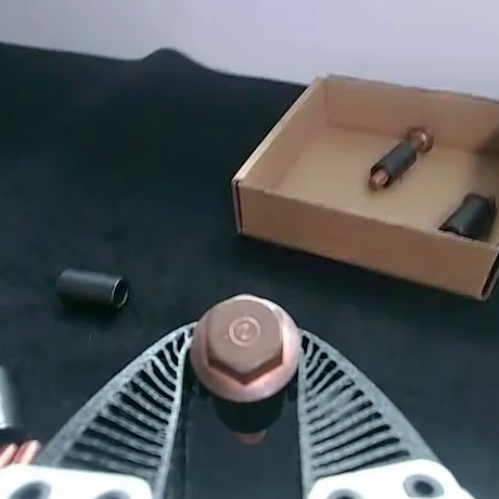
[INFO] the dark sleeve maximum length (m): 0.037
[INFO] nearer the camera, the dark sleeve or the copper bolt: copper bolt
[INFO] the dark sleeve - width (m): 0.017
